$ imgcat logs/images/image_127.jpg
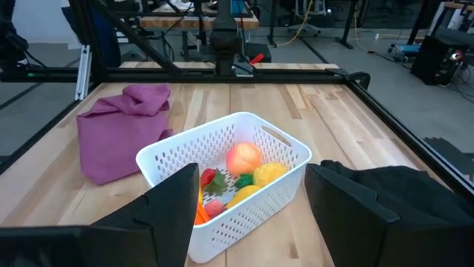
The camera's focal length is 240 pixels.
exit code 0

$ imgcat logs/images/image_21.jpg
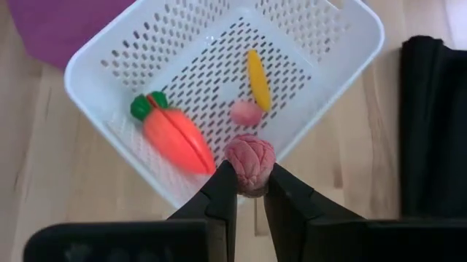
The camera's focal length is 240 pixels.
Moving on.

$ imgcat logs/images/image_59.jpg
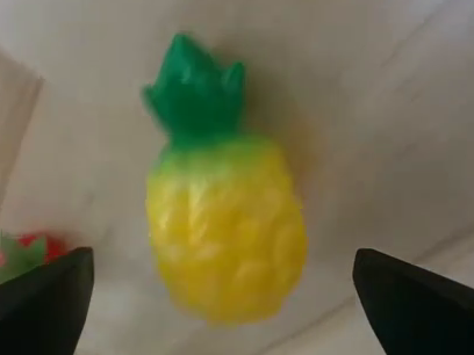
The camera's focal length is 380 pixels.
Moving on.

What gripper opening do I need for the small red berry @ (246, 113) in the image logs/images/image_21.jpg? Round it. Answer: Approximately 1 in
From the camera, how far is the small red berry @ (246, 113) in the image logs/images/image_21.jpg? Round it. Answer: Approximately 9 in
